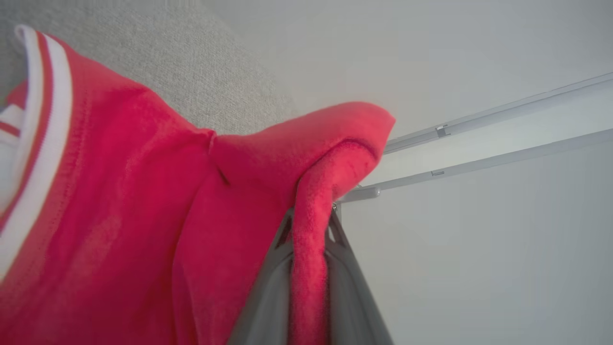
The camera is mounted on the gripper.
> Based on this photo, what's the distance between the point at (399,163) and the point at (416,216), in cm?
18.8
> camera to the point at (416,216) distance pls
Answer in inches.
29.3
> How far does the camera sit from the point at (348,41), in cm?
47.7
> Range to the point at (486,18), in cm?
41.3
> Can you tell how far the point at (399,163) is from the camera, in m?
0.807
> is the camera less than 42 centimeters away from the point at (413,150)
no
